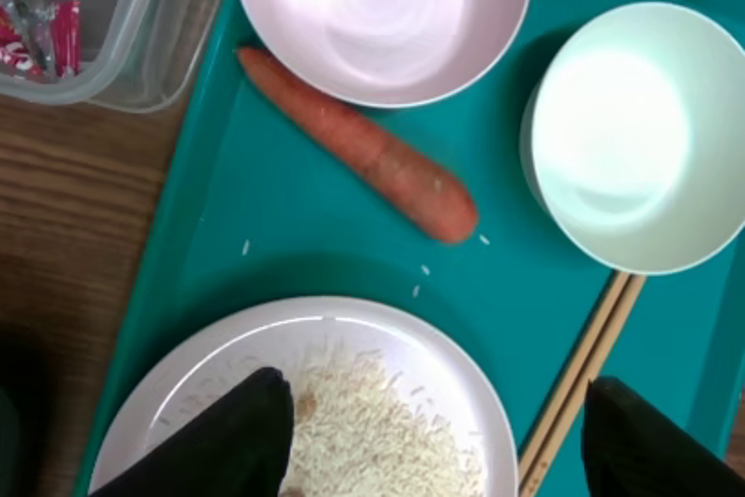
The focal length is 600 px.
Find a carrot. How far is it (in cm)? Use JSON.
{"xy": [415, 185], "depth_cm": 26.0}
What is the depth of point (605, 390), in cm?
8.7
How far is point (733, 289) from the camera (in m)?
0.32
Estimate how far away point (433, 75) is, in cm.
27.2
